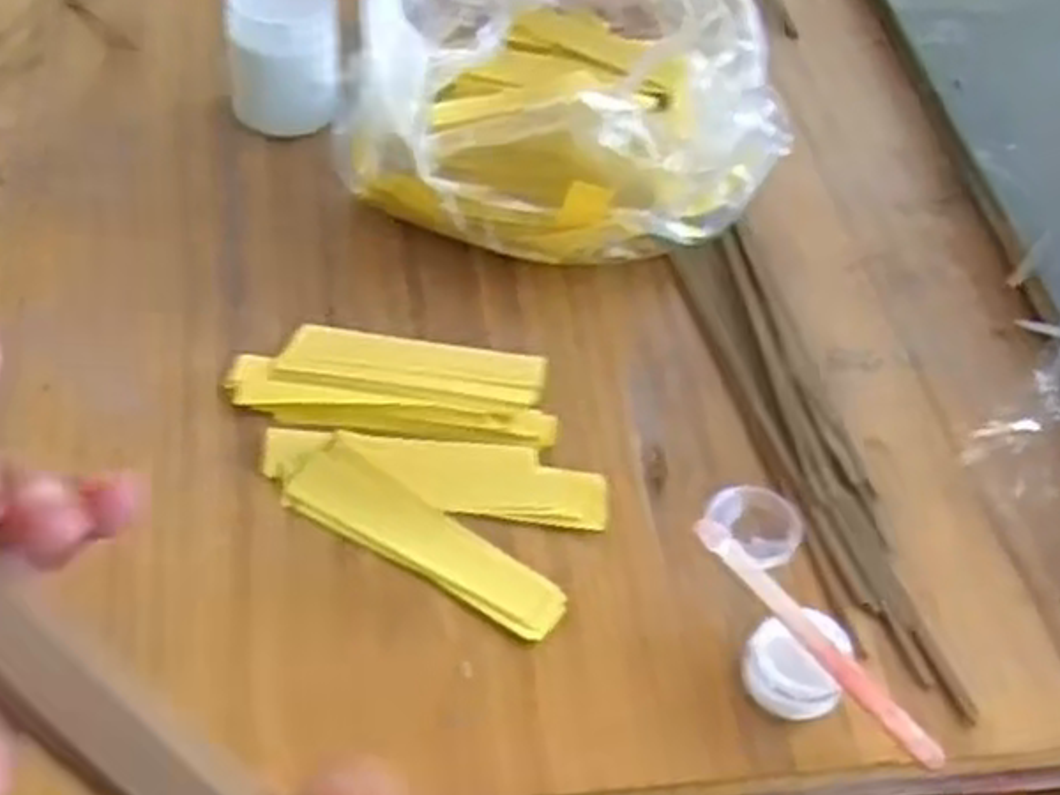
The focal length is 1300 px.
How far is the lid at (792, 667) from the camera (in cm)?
48.3
